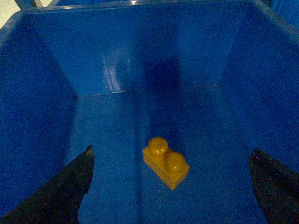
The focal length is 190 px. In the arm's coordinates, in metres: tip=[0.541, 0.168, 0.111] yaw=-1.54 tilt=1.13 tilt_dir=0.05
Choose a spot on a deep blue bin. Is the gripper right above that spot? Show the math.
Deep blue bin: pixel (116, 56)
Where the gripper would land: (168, 209)
Offset right in the image ≈ -0.075 m
Offset up in the image ≈ 0.241 m
Image right, in the arm's axes = (cos(yaw), sin(yaw)) = (cos(-1.54), sin(-1.54)) = (0.031, -1.000)
Image up, in the arm's axes = (-sin(yaw), cos(yaw)) = (1.000, 0.031)
Move = offset right × image right + offset up × image up = -0.075 × (0.031, -1.000) + 0.241 × (1.000, 0.031) = (0.239, 0.082) m
New position = tip + move = (0.541, 0.168) + (0.239, 0.082) = (0.780, 0.250) m
Length of the move = √(0.239² + 0.082²) = 0.253 m
Lined up (within 0.02 m)? 0.253 ≥ 0.02, so no
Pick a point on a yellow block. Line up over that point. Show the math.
Yellow block: pixel (165, 161)
Where the gripper would land: (168, 209)
Offset right in the image ≈ 0.000 m
Offset up in the image ≈ 0.048 m
Image right, in the arm's axes = (cos(yaw), sin(yaw)) = (cos(-1.54), sin(-1.54)) = (0.031, -1.000)
Image up, in the arm's axes = (-sin(yaw), cos(yaw)) = (1.000, 0.031)
Move = offset right × image right + offset up × image up = 0.000 × (0.031, -1.000) + 0.048 × (1.000, 0.031) = (0.048, 0.001) m
New position = tip + move = (0.541, 0.168) + (0.048, 0.001) = (0.589, 0.169) m
Length of the move = √(0.048² + 0.001²) = 0.048 m
Lined up before moving (within 0.02 m)? 0.048 ≥ 0.02, so no
